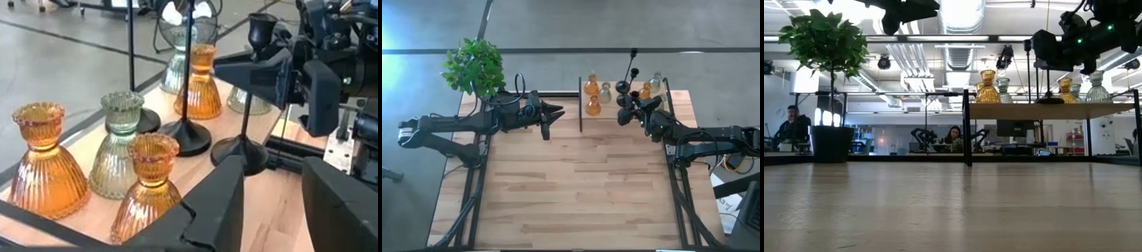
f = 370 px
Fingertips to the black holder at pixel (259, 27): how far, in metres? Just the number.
0.352

